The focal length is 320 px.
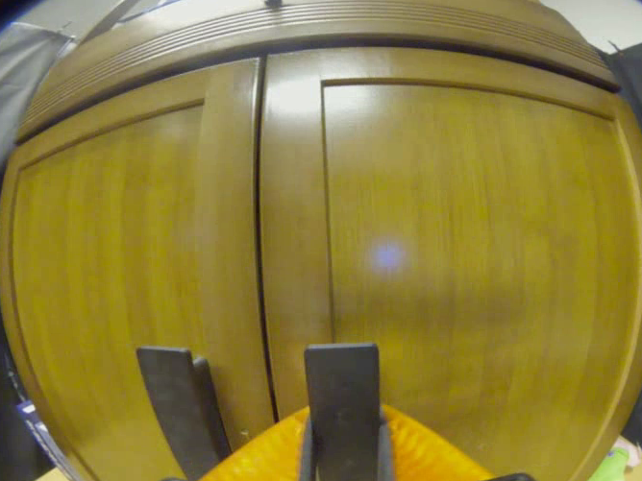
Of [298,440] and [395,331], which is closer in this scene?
[298,440]

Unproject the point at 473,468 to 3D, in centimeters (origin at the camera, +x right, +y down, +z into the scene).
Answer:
(4.9, 8.3, 6.5)

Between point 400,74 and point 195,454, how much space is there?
28.3 centimetres

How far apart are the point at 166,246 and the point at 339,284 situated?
109mm

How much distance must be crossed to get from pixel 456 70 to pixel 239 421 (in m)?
0.28

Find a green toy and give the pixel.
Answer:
(605, 477)

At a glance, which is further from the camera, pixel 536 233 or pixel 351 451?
pixel 536 233

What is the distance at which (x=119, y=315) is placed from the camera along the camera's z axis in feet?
0.57

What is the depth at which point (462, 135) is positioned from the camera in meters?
0.16

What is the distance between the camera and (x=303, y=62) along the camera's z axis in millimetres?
166

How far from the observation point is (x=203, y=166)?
0.17m

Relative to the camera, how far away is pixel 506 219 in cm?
15.1

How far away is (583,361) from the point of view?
139 millimetres

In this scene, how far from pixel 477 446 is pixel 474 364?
77mm

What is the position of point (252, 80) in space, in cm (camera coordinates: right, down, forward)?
(-4.5, -11.7, 16.8)

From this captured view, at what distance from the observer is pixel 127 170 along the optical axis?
0.586 ft

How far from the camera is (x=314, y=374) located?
0.371ft
